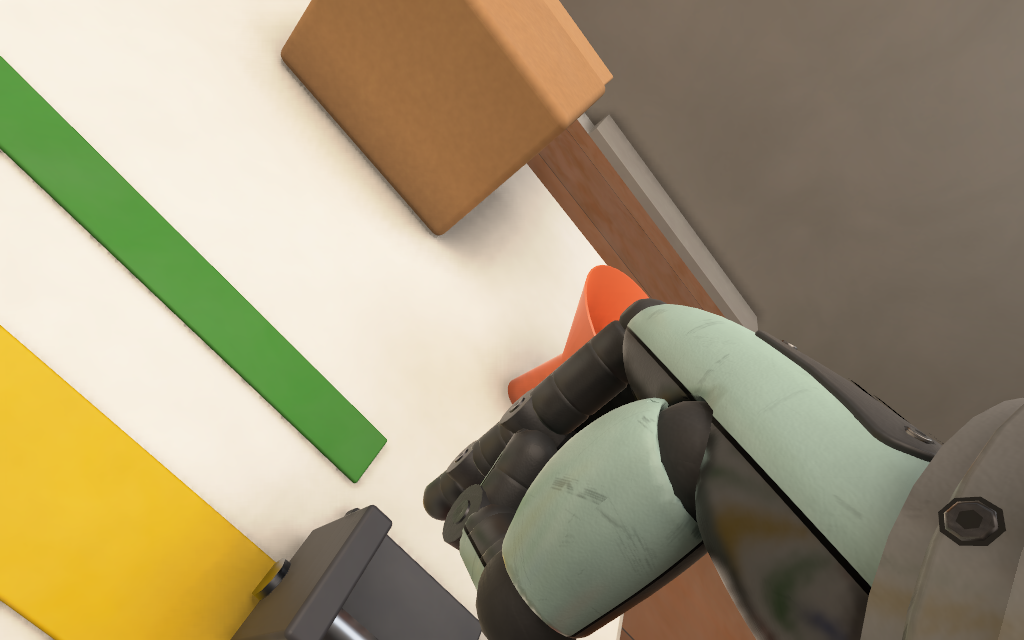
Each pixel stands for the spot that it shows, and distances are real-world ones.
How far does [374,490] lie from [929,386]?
2191 millimetres

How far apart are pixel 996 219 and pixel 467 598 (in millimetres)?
1935

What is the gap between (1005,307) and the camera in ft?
5.290

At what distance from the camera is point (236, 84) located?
0.310 meters

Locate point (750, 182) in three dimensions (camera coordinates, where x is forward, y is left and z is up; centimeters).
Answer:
(166.6, -76.5, 44.1)

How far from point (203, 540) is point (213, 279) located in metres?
0.115

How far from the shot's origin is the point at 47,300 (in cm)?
19.6

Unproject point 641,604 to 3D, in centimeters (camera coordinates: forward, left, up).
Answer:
(39.9, -10.0, -21.9)

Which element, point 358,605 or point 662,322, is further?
point 358,605

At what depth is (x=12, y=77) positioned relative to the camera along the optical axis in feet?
0.720

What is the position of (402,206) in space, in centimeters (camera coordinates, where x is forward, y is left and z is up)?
(37.0, 7.8, 8.1)

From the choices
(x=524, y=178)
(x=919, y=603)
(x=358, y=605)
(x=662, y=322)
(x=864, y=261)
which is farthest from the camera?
(x=864, y=261)

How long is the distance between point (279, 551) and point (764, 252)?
1.850 m

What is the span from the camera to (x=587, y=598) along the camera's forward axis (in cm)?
7.7

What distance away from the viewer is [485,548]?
9.8 centimetres

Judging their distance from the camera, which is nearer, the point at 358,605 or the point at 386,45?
the point at 358,605

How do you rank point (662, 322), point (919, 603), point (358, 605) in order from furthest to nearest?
point (358, 605), point (662, 322), point (919, 603)

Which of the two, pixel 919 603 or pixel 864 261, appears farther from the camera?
pixel 864 261

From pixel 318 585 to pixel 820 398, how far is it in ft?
0.533

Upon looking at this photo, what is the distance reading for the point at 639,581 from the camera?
0.075 m

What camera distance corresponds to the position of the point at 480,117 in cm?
32.0

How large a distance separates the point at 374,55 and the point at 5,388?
25.3cm

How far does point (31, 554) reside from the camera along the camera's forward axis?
161mm
